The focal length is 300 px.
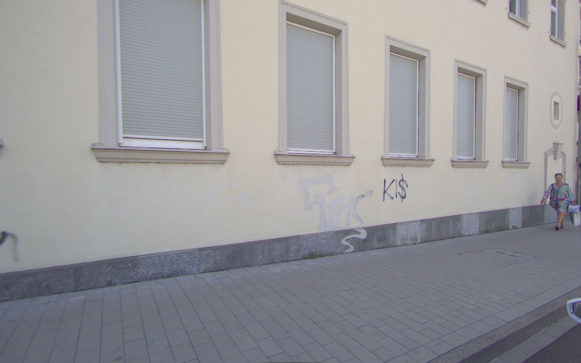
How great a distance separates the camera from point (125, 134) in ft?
12.5

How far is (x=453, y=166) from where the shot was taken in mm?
7223

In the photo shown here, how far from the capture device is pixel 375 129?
5861 mm

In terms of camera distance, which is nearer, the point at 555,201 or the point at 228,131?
the point at 228,131

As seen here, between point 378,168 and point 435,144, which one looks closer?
point 378,168

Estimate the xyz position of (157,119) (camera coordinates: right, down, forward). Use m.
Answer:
(-1.81, -0.83, 3.99)

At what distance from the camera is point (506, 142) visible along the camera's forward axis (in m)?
9.05

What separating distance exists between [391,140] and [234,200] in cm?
376

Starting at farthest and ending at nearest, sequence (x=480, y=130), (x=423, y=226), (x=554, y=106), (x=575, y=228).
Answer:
(x=554, y=106) > (x=575, y=228) > (x=480, y=130) > (x=423, y=226)

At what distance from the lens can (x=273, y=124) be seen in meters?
4.66

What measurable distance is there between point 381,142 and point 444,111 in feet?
7.45

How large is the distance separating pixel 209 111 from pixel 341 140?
2.40 meters

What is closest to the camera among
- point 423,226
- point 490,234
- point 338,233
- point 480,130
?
point 338,233

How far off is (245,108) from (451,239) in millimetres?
5438

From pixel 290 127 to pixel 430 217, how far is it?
159 inches

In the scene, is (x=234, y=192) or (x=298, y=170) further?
(x=298, y=170)

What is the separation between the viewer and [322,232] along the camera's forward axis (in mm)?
5258

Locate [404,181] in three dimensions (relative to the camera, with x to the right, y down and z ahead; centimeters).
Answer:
(238, -3, 633)

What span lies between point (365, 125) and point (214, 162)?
301cm

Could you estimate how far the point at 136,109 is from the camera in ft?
12.5

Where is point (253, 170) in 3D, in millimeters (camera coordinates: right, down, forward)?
(-596, -199, 4517)

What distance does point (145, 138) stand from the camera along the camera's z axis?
12.8 feet

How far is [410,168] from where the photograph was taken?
6.41 meters
